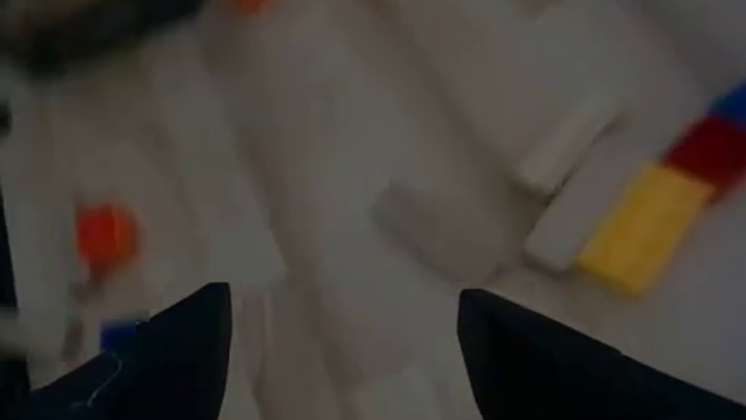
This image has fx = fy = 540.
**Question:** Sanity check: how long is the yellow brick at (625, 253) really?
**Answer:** 6.5 centimeters.

